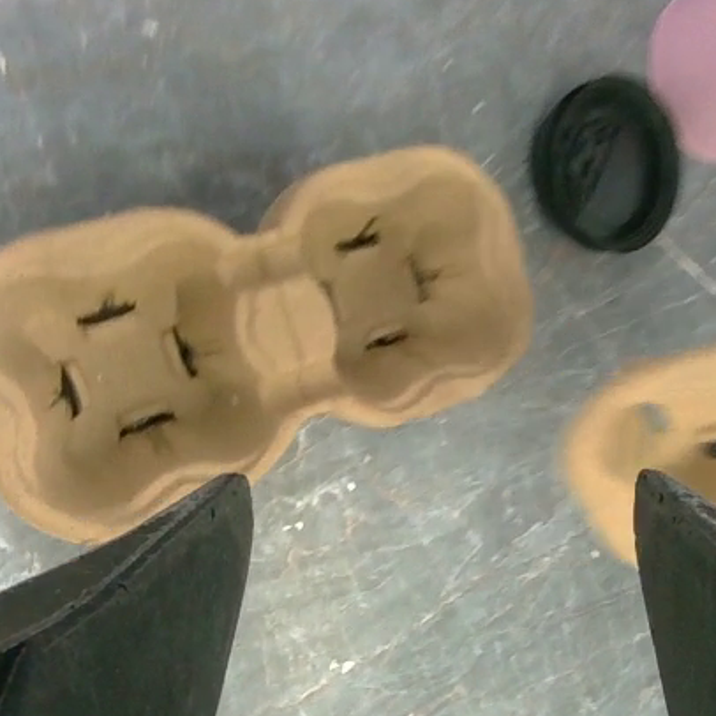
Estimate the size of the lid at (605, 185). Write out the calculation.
True span ≈ 9.0 cm
Edges: (605, 76), (605, 249)
Apparent span = 249 - 76 = 173 px
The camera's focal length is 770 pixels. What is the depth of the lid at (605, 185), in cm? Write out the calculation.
Distance from the camera = focal length · true span / apparent span = 770 · 9.0 / 173 = 40.1 cm
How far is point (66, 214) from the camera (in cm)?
30.8
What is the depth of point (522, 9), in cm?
40.7
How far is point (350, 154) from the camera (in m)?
0.36
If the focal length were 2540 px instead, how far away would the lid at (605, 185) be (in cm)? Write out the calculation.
Distance from the camera = focal length · true span / apparent span = 2540 · 9.0 / 173 = 132.1 cm
